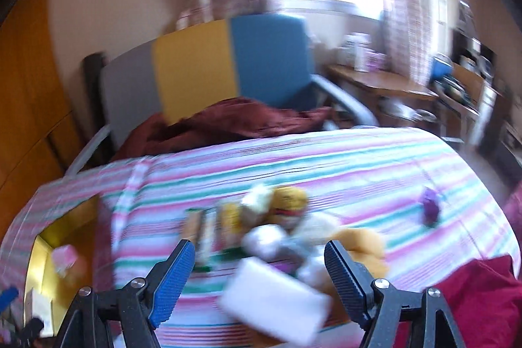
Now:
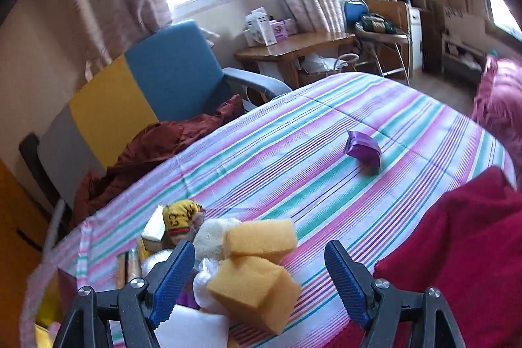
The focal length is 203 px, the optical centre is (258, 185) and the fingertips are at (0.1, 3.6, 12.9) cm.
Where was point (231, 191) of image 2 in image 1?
[326, 194]
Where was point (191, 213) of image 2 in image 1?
[303, 202]
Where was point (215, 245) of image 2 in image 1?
[324, 236]
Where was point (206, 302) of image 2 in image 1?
[318, 281]
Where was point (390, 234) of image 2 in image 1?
[432, 273]
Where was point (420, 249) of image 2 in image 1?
[448, 290]
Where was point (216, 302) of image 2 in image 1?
[327, 284]
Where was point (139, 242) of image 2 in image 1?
[222, 206]
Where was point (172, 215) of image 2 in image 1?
[288, 197]
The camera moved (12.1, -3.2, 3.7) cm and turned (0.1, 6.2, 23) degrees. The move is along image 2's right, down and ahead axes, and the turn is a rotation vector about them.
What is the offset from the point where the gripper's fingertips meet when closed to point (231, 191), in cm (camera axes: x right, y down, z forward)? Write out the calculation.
Same point in image 1: (326, 194)
Lens distortion: small
With the camera's turn undone = (326, 194) rotated by (-0.1, -6.2, -23) degrees = (301, 172)
Parallax in x = 301 - 231 = 70 px
Pixels from centre = 301 - 258 = 43 px
Depth = (focal length * move right - pixels from centre * move ahead) / parallax = (203 * 12.1 - 43 * 3.7) / 70 = (2456.3 - 159.1) / 70 = 2297.2 / 70 = 32.8 cm
Right of the camera = (x - centre x) * depth / focal length = (231 - 258) * 32.8 / 203 = -4.4 cm
Down from the camera = (y - centre y) * depth / focal length = (191 - 185) * 32.8 / 203 = 1.0 cm
Offset = (right, down, depth) - fingertips = (-4.4, 1.0, 32.8) - (0.1, 3.6, 12.9) = (-4.5, -2.6, 19.9) cm
Between the fingers? no
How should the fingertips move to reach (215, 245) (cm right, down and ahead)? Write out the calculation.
Same point in image 1: (324, 236)
Lens distortion: too large to triangulate
Estimated depth: about 21.4 cm
Right of the camera: about -4.8 cm
Down from the camera: about 6.6 cm
Offset = (right, down, depth) - fingertips = (-4.8, 6.6, 21.4) - (0.1, 3.6, 12.9) = (-4.9, 3.0, 8.5) cm
Between the fingers? no
